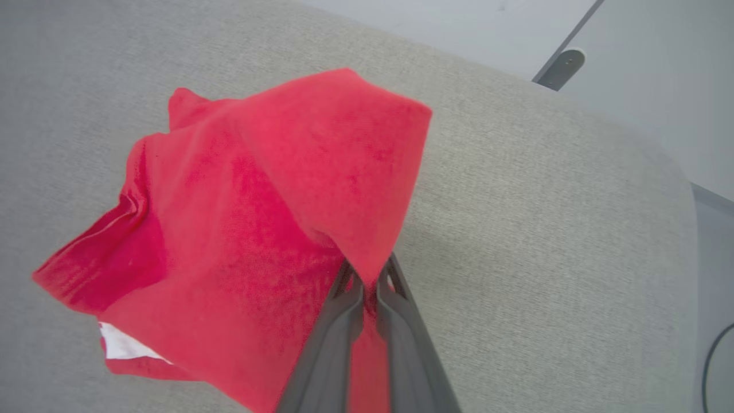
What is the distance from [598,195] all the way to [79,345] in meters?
0.422

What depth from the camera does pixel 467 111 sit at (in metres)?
0.266

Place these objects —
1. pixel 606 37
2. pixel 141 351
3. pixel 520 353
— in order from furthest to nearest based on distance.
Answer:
1. pixel 606 37
2. pixel 520 353
3. pixel 141 351

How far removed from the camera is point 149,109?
0.736 ft

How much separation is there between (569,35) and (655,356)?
1.313 feet

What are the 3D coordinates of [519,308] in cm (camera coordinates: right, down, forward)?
(11.4, 7.7, 21.4)

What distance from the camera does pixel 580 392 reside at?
0.668ft

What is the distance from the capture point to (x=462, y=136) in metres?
0.254

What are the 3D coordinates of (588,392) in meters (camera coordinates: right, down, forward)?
(0.163, 0.137, 0.204)

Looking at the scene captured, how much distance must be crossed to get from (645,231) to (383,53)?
0.297m

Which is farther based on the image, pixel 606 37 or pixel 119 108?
pixel 606 37

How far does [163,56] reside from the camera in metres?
0.244

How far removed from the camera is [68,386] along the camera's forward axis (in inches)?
6.89

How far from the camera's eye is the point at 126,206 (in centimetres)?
17.6

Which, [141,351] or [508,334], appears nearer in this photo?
[141,351]

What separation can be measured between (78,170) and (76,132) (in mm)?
34

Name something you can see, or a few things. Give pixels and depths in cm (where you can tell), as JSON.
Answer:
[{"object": "grey metal bar", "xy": [559, 66], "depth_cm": 45.5}, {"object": "dark cable", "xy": [706, 370]}]

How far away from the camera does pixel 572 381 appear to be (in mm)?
205
